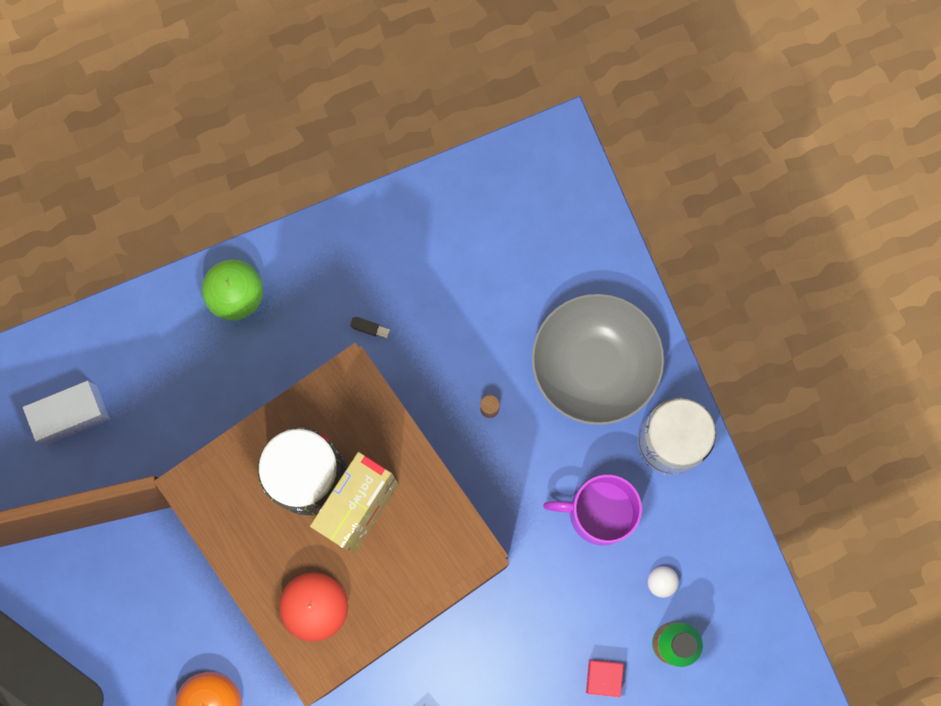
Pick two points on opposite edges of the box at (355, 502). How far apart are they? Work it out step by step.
Real size: about 9.1 cm
Edges: (332, 540), (380, 465)
Apparent size = sqrt((380 - 332)^2 + (540 - 465)^2) = 89 px
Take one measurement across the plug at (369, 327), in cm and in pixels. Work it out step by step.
Real size: about 5.1 cm
Edges: (352, 321), (388, 334)
Apparent size = sqrt((388 - 352)^2 + (334 - 321)^2) = 38 px
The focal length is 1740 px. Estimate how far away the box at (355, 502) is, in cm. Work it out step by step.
Distance = focal length * real size / apparent size = 1740 * 9.1 / 89 = 177.9 cm
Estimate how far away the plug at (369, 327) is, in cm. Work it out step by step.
Distance = focal length * real size / apparent size = 1740 * 5.1 / 38 = 233.5 cm
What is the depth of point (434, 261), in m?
2.313
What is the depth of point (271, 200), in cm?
324.8
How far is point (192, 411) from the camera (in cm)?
228.6
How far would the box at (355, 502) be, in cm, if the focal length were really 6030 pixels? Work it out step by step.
Distance = focal length * real size / apparent size = 6030 * 9.1 / 89 = 616.6 cm
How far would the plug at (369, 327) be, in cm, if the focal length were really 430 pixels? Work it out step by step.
Distance = focal length * real size / apparent size = 430 * 5.1 / 38 = 57.7 cm
